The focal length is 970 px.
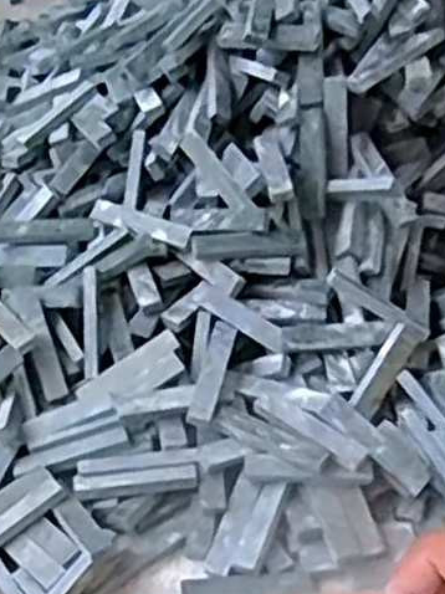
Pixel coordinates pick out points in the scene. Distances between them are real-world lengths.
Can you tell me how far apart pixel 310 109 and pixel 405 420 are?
0.19 metres

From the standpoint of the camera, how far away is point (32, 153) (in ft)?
1.98

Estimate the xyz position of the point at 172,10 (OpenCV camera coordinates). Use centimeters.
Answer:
(-3.3, -17.9, 62.2)

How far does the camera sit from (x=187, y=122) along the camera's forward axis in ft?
1.91

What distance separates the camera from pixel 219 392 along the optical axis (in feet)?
1.65

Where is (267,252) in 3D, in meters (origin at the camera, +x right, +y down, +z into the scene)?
(0.024, -0.024, 0.542)

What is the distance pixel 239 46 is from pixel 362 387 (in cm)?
21.0

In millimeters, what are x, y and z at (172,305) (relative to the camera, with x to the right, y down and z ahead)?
(-28, 5, 535)

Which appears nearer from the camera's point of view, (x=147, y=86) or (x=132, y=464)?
(x=132, y=464)

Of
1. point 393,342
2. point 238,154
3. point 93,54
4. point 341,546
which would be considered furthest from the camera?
point 93,54

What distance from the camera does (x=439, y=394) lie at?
51.8 cm

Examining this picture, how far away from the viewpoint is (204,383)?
50.2 centimetres

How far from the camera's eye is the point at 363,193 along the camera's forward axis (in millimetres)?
554

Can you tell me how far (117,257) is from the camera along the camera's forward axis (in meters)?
0.54

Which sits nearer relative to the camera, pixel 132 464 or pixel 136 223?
pixel 132 464

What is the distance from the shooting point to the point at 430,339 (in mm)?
545

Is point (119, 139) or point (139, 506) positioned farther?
point (119, 139)

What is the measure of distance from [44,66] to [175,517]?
34.0 cm

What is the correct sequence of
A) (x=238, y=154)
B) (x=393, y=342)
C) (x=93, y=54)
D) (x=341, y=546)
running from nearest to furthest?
(x=341, y=546) → (x=393, y=342) → (x=238, y=154) → (x=93, y=54)

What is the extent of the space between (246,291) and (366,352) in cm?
7.6

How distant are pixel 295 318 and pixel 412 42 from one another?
0.17 metres

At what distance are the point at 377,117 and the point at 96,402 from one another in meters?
0.24

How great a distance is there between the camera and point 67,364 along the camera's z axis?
53.4cm
